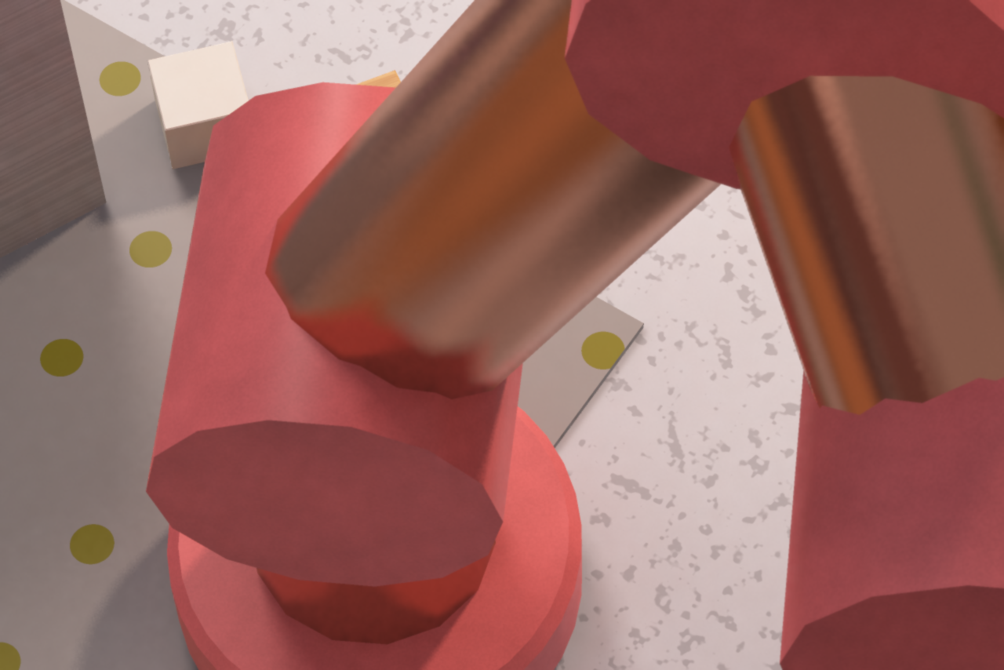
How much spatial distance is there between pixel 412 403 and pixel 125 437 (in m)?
0.248

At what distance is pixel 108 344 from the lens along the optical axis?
122.2cm

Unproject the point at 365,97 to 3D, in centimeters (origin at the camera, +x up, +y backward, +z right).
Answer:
(6.6, -101.8, -3.8)

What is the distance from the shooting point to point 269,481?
3.281 feet

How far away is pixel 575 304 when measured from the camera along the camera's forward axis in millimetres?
946

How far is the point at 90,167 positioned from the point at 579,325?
173mm

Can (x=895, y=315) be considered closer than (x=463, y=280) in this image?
Yes

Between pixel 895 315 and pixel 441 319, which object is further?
pixel 441 319

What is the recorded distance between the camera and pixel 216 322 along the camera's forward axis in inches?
39.16

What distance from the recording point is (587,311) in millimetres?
1223

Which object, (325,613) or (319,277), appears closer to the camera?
(319,277)

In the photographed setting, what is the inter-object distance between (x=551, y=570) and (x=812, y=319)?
12.87 inches

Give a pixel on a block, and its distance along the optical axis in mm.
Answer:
(195,98), 1239 mm

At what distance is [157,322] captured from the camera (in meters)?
1.225

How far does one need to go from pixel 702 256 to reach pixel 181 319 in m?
0.273

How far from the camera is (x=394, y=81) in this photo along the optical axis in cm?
123.2

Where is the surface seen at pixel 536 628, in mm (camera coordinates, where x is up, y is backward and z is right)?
(-91, -1128, 11)

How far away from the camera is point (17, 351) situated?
122.1 cm
